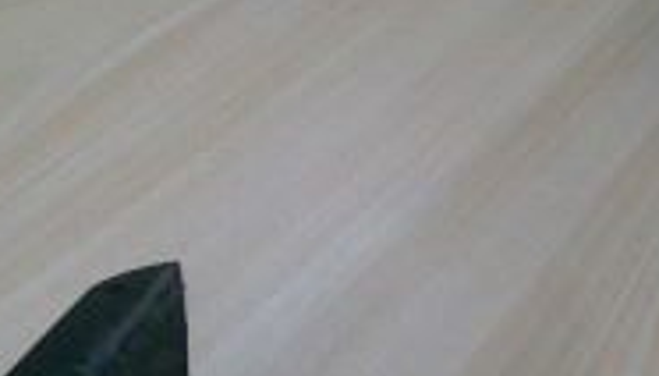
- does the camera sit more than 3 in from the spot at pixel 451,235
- yep
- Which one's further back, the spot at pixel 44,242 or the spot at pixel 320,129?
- The spot at pixel 320,129.
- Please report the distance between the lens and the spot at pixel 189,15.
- Its depth is about 8.8 in.
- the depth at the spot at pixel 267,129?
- Around 7.7 in.
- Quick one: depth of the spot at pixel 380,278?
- About 6.6 in.
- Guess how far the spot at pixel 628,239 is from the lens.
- 7.1 in or so.
